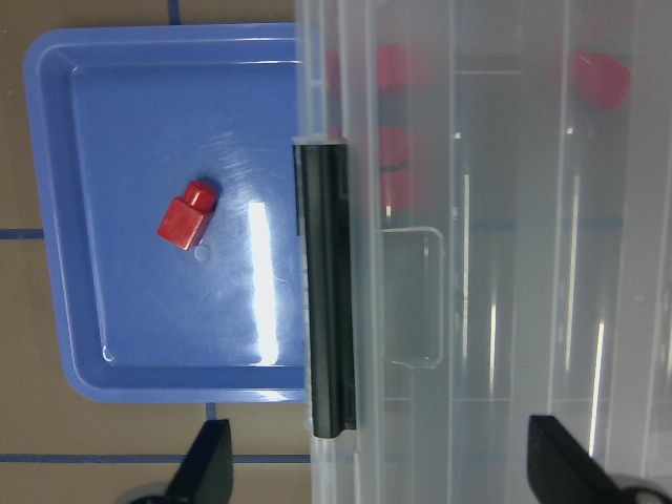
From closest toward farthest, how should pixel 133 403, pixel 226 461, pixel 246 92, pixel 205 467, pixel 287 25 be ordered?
1. pixel 205 467
2. pixel 226 461
3. pixel 287 25
4. pixel 246 92
5. pixel 133 403

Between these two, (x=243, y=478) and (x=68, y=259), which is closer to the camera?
(x=68, y=259)

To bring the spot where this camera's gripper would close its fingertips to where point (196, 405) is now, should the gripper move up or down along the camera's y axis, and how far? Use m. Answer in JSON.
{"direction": "down", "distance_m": 0.094}

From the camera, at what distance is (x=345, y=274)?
28.5cm

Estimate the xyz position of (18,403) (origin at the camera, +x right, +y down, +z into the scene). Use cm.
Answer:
(-32.4, 15.2, 49.0)

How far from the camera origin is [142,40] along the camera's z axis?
0.395m

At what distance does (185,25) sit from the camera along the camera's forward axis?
39.4 centimetres

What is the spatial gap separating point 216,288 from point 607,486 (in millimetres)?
393

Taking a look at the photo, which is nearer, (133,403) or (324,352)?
(324,352)

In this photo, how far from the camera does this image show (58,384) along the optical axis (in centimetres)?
48.5

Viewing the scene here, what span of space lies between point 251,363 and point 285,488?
141mm

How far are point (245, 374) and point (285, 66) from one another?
0.285 m

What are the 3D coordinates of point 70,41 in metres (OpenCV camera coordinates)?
(-0.220, -0.174, 0.398)

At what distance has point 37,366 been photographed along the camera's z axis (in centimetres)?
48.2

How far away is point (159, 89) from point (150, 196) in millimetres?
95

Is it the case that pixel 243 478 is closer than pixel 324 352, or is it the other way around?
pixel 324 352

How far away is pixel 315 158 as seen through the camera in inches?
10.50

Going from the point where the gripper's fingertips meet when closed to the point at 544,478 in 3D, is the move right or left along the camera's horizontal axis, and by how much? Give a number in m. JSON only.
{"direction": "right", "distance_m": 0.044}

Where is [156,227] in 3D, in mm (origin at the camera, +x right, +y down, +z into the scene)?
(-168, -25, 451)

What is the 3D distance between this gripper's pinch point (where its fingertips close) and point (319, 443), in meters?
0.160

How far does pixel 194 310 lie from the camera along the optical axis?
0.465m

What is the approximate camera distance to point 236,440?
0.493m

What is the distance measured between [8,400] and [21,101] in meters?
0.295

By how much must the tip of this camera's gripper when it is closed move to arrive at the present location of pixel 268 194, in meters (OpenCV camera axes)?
(-0.077, -0.111, 0.284)

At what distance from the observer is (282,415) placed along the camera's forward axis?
48.6 centimetres

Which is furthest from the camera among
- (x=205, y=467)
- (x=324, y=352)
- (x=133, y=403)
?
(x=133, y=403)

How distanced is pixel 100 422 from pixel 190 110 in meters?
0.323
